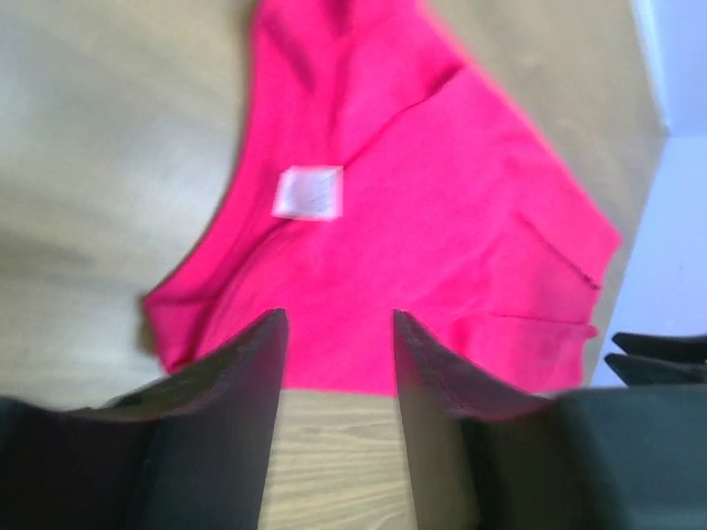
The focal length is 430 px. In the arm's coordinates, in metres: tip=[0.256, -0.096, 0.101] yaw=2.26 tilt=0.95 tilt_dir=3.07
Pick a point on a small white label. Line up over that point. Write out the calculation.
Small white label: at (307, 193)
Where the gripper would land: (212, 269)
Gap right in the picture ~ 0.048 m
Gap up in the picture ~ 0.036 m
Picture right, in the arm's axes = (cos(yaw), sin(yaw)) = (cos(2.26), sin(2.26)) = (-0.636, 0.772)
Picture up, in the arm's axes = (-sin(yaw), cos(yaw)) = (-0.772, -0.636)
Move = gap right * picture right + gap up * picture up = 0.048 * (-0.636, 0.772) + 0.036 * (-0.772, -0.636) = (-0.058, 0.014) m
Goal = tip + move = (0.256, -0.096) + (-0.058, 0.014) = (0.198, -0.082) m
Length of the move = sqrt((-0.058)**2 + 0.014**2) = 0.060 m
Lined up already (within 0.02 m)? 0.060 >= 0.02, so no
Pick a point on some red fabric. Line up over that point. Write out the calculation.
Red fabric: at (467, 231)
Where the gripper would land: (212, 269)
Gap right in the picture ~ 0.219 m
Gap up in the picture ~ -0.006 m (measured in the arm's xy plane; from this camera angle, the point appears above the landing spot)
Picture right, in the arm's axes = (cos(yaw), sin(yaw)) = (cos(2.26), sin(2.26)) = (-0.636, 0.772)
Picture up, in the arm's axes = (-sin(yaw), cos(yaw)) = (-0.772, -0.636)
Move = gap right * picture right + gap up * picture up = 0.219 * (-0.636, 0.772) + (-0.006) * (-0.772, -0.636) = (-0.135, 0.173) m
Goal = tip + move = (0.256, -0.096) + (-0.135, 0.173) = (0.121, 0.077) m
Length of the move = sqrt((-0.135)**2 + 0.173**2) = 0.219 m
Lined up already (within 0.02 m)? 0.219 >= 0.02, so no
